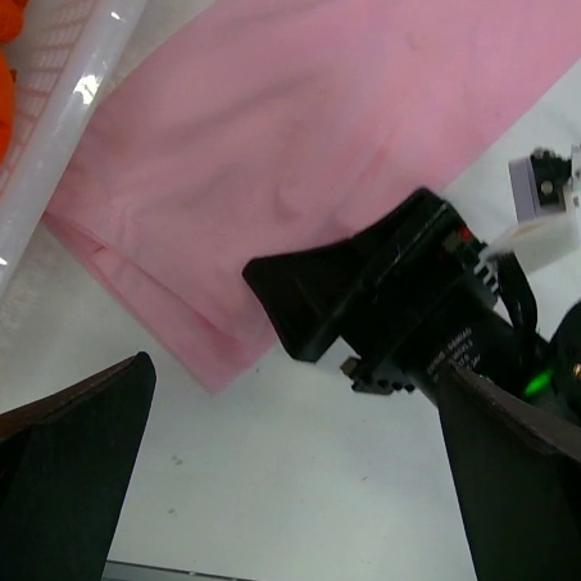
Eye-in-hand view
[INFO] measured fingertip distance to the pink cloth at (290, 154): 0.21 meters
